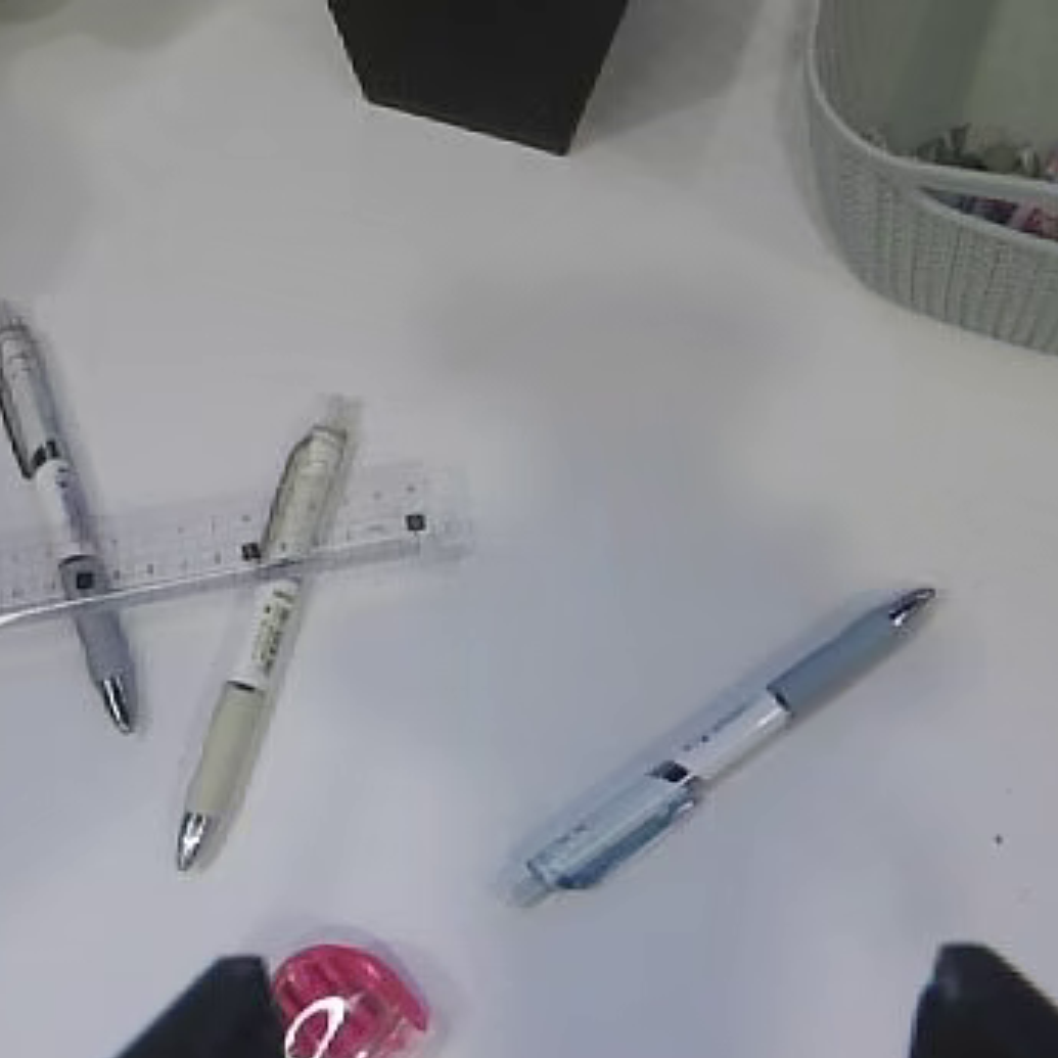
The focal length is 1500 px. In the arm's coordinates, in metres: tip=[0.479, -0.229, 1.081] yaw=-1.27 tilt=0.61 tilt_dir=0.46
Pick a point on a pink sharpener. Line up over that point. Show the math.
Pink sharpener: pixel (354, 1013)
Going straight down, the gripper lands at: (689, 951)
Error right in the picture ≈ -0.088 m
Error up in the picture ≈ -0.015 m
Picture right, in the arm's axes = (cos(yaw), sin(yaw)) = (cos(-1.27), sin(-1.27)) = (0.296, -0.955)
Picture up, in the arm's axes = (-sin(yaw), cos(yaw)) = (0.955, 0.296)
Move = error right × picture right + error up × picture up = -0.088 × (0.296, -0.955) + (-0.015) × (0.955, 0.296) = (-0.040, 0.080) m
Target = tip + move = (0.479, -0.229) + (-0.040, 0.080) = (0.439, -0.149) m
Length of the move = √((-0.040)² + 0.080²) = 0.089 m
Lined up to begin with (within 0.02 m)? 0.089 ≥ 0.02, so no
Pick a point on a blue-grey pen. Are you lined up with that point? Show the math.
Blue-grey pen: pixel (617, 826)
Going straight down, the gripper lands at: (689, 951)
Error right in the picture ≈ -0.019 m
Error up in the picture ≈ 0.034 m
Picture right, in the arm's axes = (cos(yaw), sin(yaw)) = (cos(-1.27), sin(-1.27)) = (0.296, -0.955)
Picture up, in the arm's axes = (-sin(yaw), cos(yaw)) = (0.955, 0.296)
Move = error right × picture right + error up × picture up = -0.019 × (0.296, -0.955) + 0.034 × (0.955, 0.296) = (0.027, 0.028) m
Target = tip + move = (0.479, -0.229) + (0.027, 0.028) = (0.506, -0.201) m
Length of the move = √(0.027² + 0.028²) = 0.039 m
Lined up (within 0.02 m)? 0.039 ≥ 0.02, so no
